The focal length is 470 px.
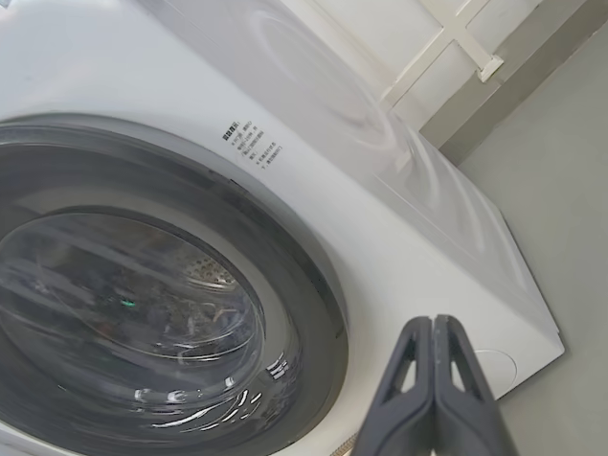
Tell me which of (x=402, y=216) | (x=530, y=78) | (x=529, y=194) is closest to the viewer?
(x=402, y=216)

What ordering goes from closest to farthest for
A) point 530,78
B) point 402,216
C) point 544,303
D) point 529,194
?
1. point 402,216
2. point 544,303
3. point 529,194
4. point 530,78

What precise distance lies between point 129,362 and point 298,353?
230mm

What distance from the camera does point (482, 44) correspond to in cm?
113.0

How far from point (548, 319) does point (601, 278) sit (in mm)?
103

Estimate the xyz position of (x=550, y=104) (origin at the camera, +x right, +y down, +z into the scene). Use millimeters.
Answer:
(526, -270, 933)

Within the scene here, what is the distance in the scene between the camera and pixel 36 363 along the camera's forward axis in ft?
1.920

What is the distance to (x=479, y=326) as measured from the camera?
489 millimetres

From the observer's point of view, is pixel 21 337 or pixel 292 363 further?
pixel 21 337

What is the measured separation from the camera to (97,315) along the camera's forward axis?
0.560 meters

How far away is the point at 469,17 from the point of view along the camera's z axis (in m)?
1.007

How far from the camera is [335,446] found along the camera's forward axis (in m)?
0.612

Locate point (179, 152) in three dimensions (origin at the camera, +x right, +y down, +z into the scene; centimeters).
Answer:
(-9.5, -5.9, 41.3)

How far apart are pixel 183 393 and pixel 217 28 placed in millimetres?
414

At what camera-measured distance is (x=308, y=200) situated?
44.2 centimetres

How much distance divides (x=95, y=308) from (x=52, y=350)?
0.084 metres

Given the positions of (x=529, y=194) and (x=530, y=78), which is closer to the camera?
(x=529, y=194)

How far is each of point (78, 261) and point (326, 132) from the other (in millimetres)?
269

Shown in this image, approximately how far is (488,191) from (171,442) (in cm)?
72.0

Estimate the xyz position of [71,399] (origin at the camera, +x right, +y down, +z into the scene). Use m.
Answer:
(-0.264, 0.201, 0.603)

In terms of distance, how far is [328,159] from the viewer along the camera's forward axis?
1.386 ft

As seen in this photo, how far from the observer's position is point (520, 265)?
0.604 meters

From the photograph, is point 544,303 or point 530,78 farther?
point 530,78
